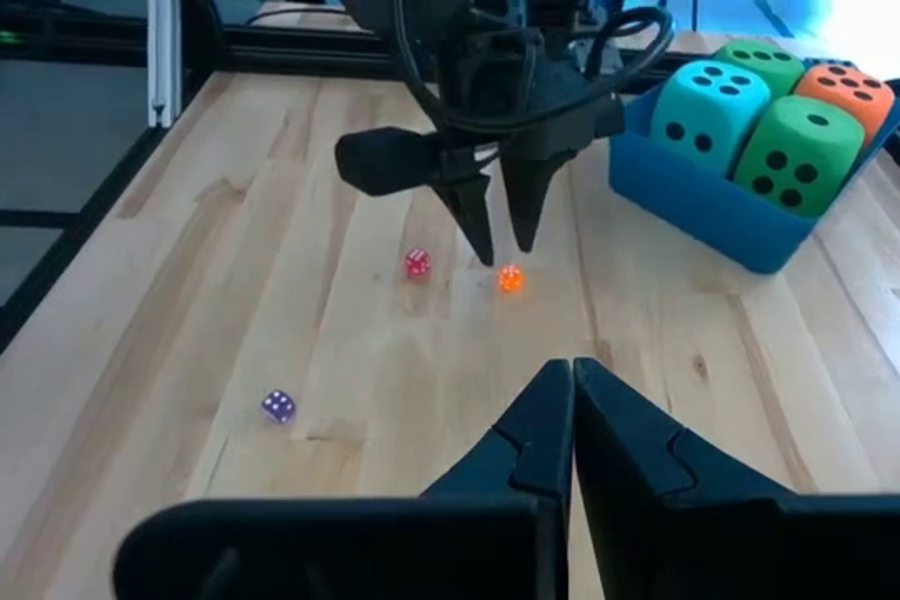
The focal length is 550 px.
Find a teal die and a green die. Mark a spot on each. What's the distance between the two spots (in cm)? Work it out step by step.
Teal die: at (712, 100), depth: about 44.6 cm
Green die: at (802, 150), depth: about 42.6 cm
Difference across the image: about 8.0 cm
Depth difference = 44.6 - 42.6 = 2.0 cm
Total distance = sqrt(difference across the image^2 + depth difference^2) = sqrt(8.0^2 + 2.0^2) = 8.2 cm
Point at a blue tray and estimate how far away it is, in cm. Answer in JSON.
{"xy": [697, 200], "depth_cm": 43.3}
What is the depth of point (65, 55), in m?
0.561
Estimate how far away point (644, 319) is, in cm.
39.3
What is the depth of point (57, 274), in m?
0.376
